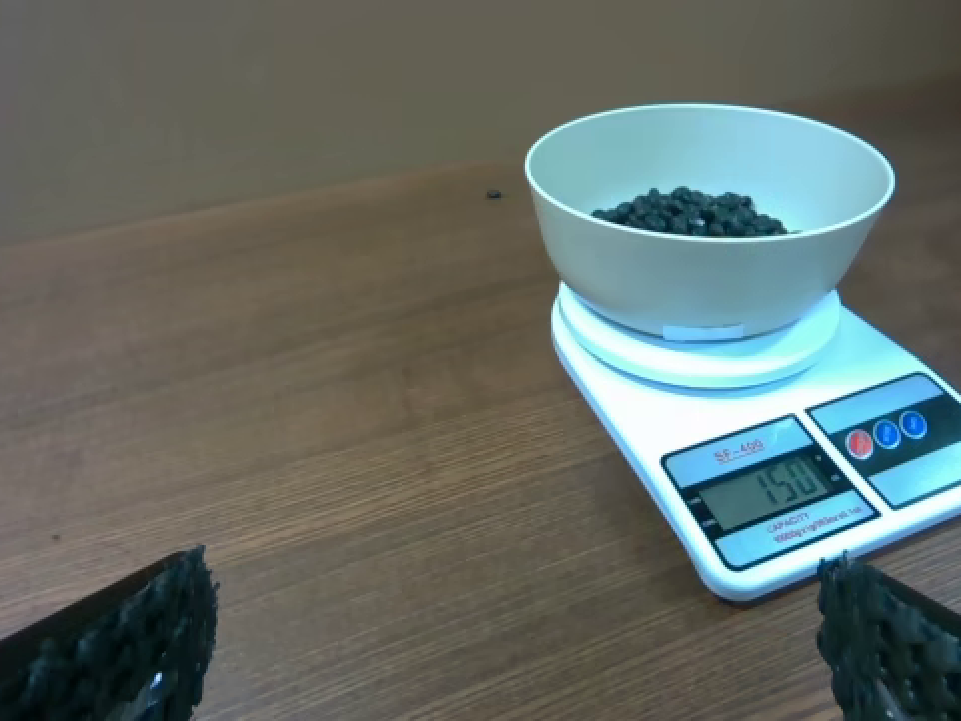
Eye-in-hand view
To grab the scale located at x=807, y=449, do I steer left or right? Right
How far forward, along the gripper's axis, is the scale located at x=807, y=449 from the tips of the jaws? Roughly 15.6cm
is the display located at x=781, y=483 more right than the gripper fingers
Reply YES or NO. YES
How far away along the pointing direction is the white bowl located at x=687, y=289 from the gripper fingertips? Roughly 17.9cm
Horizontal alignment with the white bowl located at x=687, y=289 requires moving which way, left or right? Right
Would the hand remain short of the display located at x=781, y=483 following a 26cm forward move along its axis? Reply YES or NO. NO
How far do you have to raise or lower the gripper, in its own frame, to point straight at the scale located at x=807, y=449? 7.9cm down
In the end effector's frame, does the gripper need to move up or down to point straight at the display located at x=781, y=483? Down
